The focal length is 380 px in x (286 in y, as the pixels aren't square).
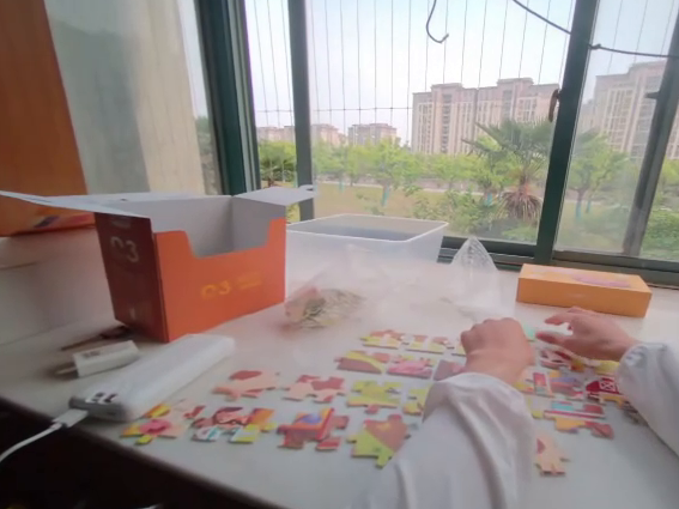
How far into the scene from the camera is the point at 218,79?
3.668 ft

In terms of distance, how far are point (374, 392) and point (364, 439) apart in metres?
0.076

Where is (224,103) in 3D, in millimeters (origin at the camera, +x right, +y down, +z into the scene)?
(-305, -560, 1152)

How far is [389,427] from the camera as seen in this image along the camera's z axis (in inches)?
14.49

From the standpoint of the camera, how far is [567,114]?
2.199 ft

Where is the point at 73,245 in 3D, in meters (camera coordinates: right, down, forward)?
(-0.428, -0.022, 0.772)

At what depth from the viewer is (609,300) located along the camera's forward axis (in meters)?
0.566

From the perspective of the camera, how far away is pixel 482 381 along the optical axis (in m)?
0.318

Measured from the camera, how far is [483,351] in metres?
0.374

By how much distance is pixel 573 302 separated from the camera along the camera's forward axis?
59.7 cm

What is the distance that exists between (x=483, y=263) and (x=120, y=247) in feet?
1.895

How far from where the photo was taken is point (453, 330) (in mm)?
562

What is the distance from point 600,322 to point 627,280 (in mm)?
281

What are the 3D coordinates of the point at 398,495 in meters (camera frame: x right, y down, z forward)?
(0.036, 0.191, 0.232)

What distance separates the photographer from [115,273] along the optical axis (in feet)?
2.000
